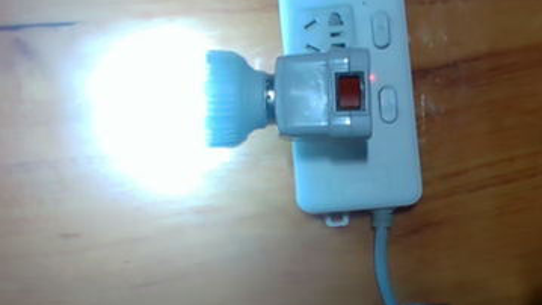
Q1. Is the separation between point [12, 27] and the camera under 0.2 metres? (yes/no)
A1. no

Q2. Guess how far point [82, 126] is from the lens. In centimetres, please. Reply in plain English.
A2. From the lens, point [82, 126] is about 42.0 centimetres away.

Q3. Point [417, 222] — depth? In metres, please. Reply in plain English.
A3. From where the picture was taken, point [417, 222] is about 0.402 metres away.

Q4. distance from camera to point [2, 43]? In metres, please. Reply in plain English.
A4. The distance between the lens and point [2, 43] is 0.426 metres.

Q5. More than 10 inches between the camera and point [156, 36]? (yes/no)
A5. yes

